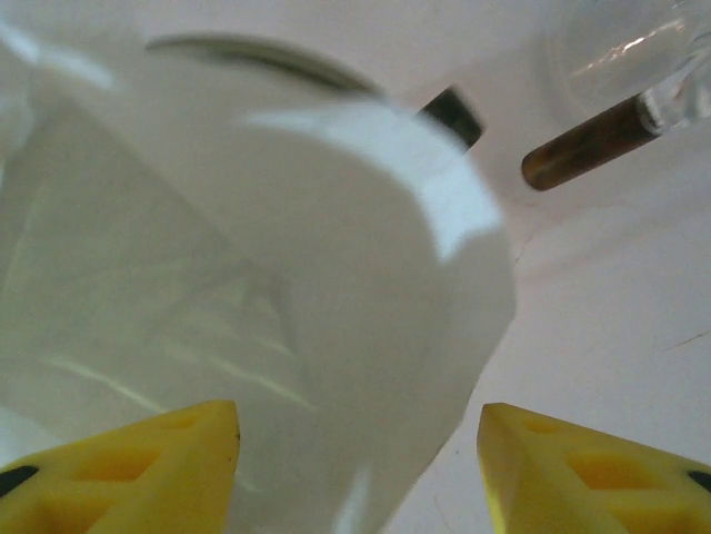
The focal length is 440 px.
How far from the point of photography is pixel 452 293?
26.1 centimetres

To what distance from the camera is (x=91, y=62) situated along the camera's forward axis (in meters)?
0.23

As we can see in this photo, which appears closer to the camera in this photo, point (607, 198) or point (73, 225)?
point (73, 225)

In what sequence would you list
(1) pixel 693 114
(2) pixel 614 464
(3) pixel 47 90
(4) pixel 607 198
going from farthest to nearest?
(4) pixel 607 198, (3) pixel 47 90, (1) pixel 693 114, (2) pixel 614 464

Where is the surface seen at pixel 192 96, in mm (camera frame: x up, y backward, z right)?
(91, -232, -86)

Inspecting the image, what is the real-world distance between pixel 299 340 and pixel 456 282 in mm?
98

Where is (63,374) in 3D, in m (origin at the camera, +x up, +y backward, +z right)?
(-0.059, -0.237, -0.159)

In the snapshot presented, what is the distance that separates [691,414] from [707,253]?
10.8 cm

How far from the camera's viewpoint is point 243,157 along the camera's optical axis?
0.781 feet

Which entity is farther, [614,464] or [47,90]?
[47,90]

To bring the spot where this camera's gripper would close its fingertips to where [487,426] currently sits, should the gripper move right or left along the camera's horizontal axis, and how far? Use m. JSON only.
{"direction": "right", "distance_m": 0.026}

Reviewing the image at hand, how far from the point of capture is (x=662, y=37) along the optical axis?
0.26 metres

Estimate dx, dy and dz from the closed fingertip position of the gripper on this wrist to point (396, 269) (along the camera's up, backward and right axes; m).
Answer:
(0.032, -0.159, 0.023)

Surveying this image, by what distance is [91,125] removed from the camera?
0.748ft

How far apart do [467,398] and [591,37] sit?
8.97 inches

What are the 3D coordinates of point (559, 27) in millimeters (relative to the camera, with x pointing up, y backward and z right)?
(139, -251, 120)

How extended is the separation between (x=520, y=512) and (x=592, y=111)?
257mm

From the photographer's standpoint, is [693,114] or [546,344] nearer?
[693,114]

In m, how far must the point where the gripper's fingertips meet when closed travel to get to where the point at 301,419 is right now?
0.18

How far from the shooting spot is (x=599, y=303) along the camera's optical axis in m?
0.27

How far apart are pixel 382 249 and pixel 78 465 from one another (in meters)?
0.20

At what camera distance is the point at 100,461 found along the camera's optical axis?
6.9cm

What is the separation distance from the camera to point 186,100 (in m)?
0.23

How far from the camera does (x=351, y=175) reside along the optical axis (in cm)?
24.3

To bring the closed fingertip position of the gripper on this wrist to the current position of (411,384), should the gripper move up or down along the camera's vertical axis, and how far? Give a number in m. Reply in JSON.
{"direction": "down", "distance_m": 0.036}

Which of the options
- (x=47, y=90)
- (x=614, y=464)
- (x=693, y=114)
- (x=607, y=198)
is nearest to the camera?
(x=614, y=464)

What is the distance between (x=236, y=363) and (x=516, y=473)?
200 millimetres
